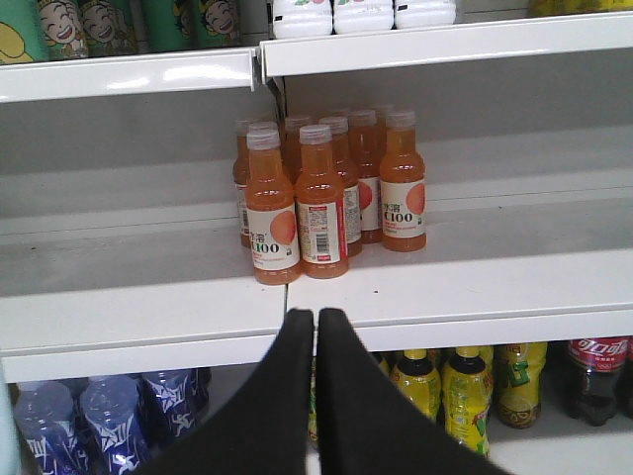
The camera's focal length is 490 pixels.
Question: Depth reading at the coke seen at <595, 380>?
Answer: Estimated at 722 mm.

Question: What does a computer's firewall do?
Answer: It filters network traffic to block unwanted connections.

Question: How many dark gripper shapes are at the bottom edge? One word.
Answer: One

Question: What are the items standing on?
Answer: White store-style shelves

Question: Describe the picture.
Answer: A dark gripper points toward white shelves stocked with orange bottles, blue cans, yellow bottles and other drinks.

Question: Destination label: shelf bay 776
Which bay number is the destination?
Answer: The destination is bay 776.

